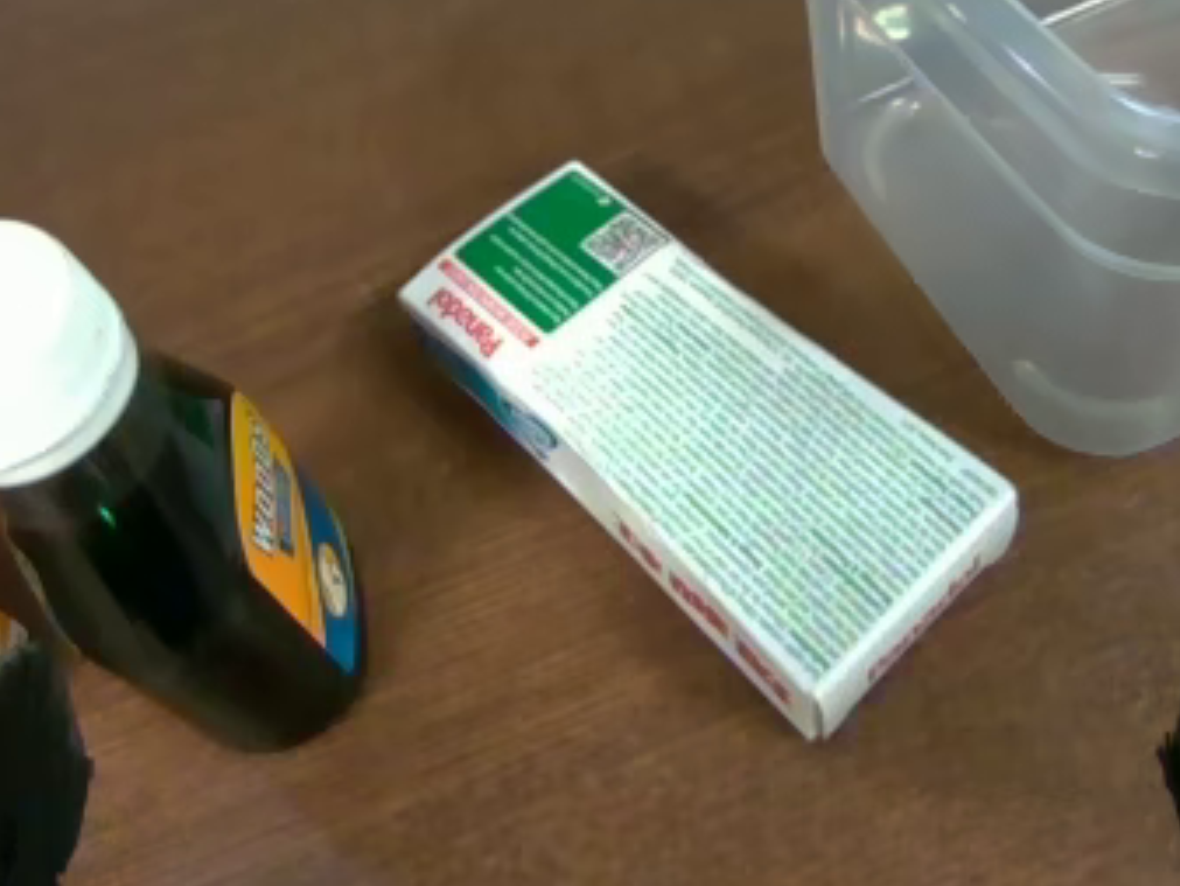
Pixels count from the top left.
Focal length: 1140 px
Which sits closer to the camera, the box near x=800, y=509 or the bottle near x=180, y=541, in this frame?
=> The bottle.
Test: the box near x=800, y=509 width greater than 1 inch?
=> Yes.
